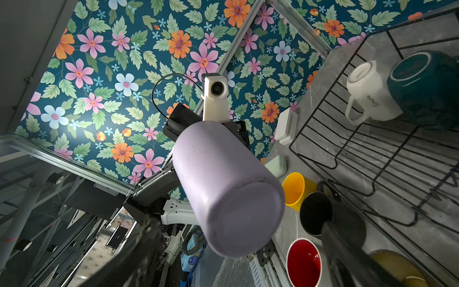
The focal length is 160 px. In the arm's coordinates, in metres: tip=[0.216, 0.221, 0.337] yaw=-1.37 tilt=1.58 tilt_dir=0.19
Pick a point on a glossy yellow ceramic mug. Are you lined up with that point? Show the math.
Glossy yellow ceramic mug: at (298, 185)
Spot straight below the gripper: below the picture
Gap right in the picture ≈ -0.072 m
Gap up in the picture ≈ 0.275 m
Picture right, in the arm's axes = (cos(yaw), sin(yaw)) = (cos(-1.37), sin(-1.37)) = (0.199, -0.980)
Picture up, in the arm's axes = (-sin(yaw), cos(yaw)) = (0.980, 0.199)
Move = gap right × picture right + gap up × picture up = -0.072 × (0.199, -0.980) + 0.275 × (0.980, 0.199) = (0.255, 0.125) m
Target = tip + move = (0.216, 0.221) + (0.255, 0.125) = (0.471, 0.346) m
Distance to move = √(0.255² + 0.125²) = 0.284 m
Lined up (within 0.02 m)? 0.284 ≥ 0.02, so no
